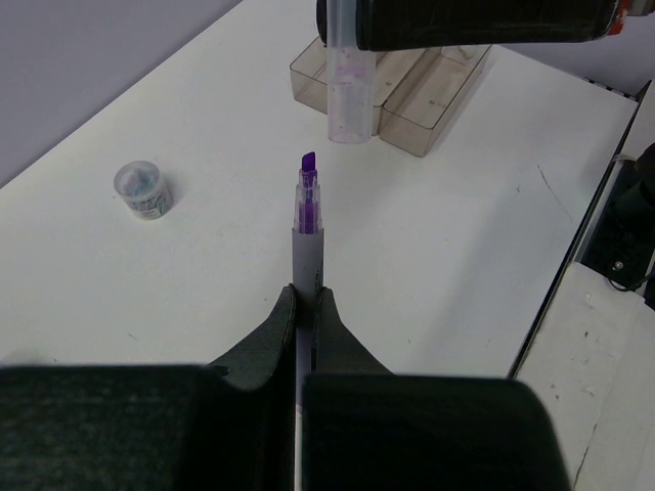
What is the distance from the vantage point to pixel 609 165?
579mm

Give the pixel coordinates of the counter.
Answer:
[205, 153]

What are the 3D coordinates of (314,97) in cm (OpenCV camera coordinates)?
(-1.7, -22.9, 60.8)

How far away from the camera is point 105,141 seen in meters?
0.604

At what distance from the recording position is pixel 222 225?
1.763 ft

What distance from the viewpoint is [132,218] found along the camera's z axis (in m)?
0.543

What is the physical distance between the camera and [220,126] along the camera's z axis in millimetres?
616

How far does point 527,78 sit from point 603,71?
14.0cm

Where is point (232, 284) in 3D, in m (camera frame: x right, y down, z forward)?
(-0.116, 0.046, 0.499)

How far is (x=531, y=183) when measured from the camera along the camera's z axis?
564 millimetres

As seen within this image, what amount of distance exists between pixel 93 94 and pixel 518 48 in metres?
0.723

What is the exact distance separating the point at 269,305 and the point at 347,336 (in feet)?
1.306

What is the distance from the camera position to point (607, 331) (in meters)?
0.466

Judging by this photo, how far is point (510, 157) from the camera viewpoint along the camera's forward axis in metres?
0.586

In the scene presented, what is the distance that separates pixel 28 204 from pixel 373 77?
624mm

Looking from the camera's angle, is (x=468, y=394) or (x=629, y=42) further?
(x=629, y=42)

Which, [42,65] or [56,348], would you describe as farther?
[42,65]

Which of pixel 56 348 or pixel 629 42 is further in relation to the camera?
pixel 629 42
